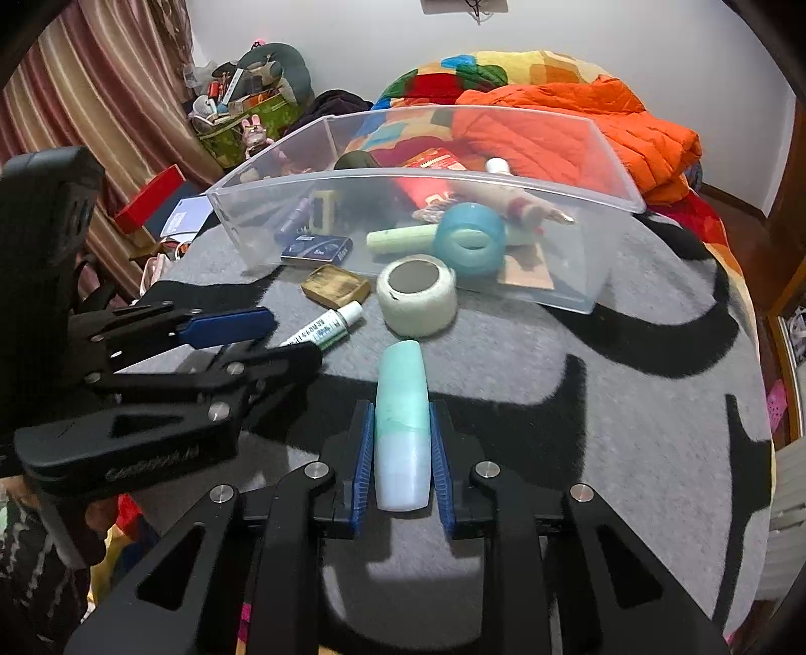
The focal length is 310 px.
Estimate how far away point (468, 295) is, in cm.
16.9
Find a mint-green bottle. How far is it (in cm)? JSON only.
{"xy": [403, 438], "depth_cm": 10.4}
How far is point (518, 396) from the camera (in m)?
0.13
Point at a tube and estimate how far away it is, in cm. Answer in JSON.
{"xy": [325, 328], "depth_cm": 15.5}
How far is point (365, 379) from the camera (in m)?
0.15
